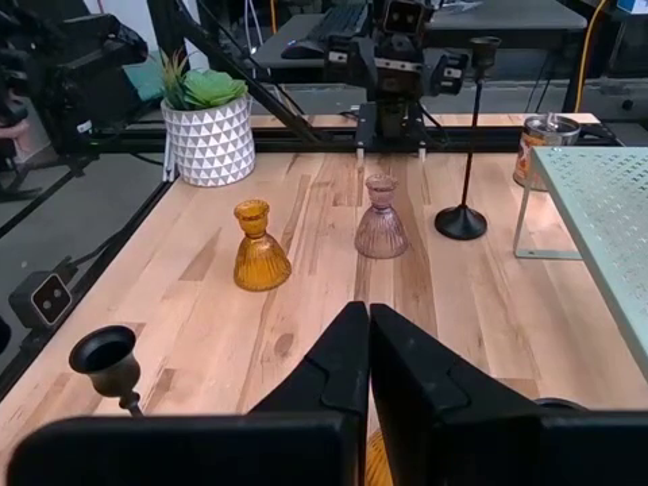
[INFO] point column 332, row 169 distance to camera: 756 millimeters
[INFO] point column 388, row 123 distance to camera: 766 millimeters
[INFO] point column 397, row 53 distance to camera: 546 millimeters
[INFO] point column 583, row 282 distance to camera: 492 millimeters
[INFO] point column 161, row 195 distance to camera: 721 millimeters
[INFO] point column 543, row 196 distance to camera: 645 millimeters
